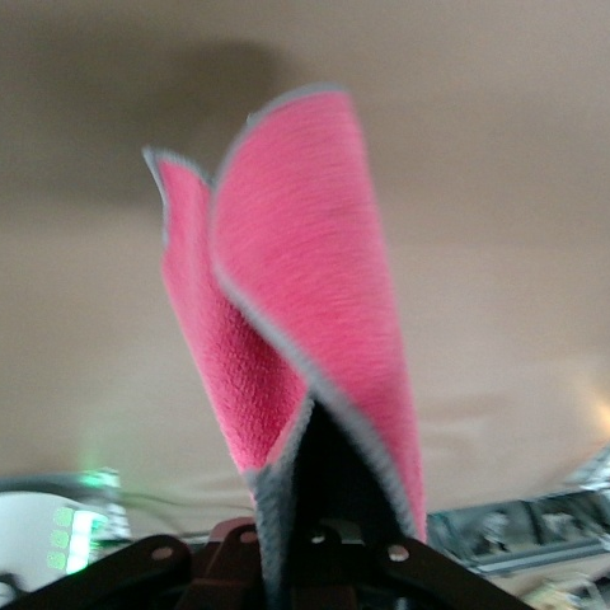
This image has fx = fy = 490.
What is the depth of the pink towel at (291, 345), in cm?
16.8
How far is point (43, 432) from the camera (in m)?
0.515
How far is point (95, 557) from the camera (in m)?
0.721
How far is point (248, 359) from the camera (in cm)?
17.4
